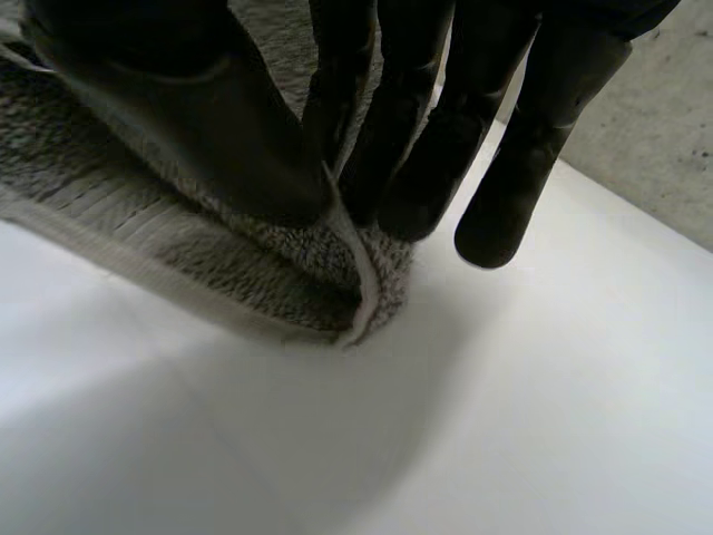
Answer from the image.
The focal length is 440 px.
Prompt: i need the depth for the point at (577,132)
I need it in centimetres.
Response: It's roughly 52.1 cm from the lens.

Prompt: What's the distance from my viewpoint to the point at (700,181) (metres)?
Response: The camera is 0.462 m from the point at (700,181).

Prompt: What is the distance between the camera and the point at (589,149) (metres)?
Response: That's 0.518 m.

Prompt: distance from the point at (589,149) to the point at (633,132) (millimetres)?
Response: approx 46 mm

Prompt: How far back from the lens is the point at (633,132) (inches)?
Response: Its depth is about 19.2 in.

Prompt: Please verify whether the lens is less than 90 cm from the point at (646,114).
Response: Yes.

